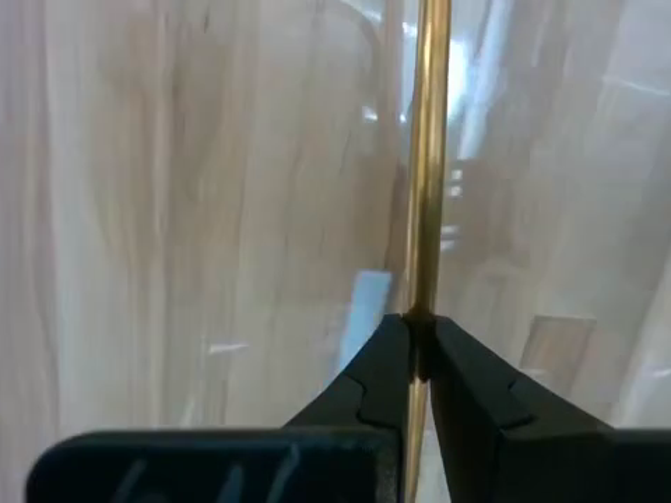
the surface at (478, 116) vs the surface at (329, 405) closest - The surface at (329, 405).
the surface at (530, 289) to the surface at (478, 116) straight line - 2.1 in.
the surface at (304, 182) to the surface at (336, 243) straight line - 0.7 in.
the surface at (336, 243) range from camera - 4.6 in.
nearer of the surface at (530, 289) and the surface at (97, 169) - The surface at (97, 169).
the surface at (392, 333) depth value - 3.6 in.
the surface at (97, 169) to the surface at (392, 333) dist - 2.9 in.
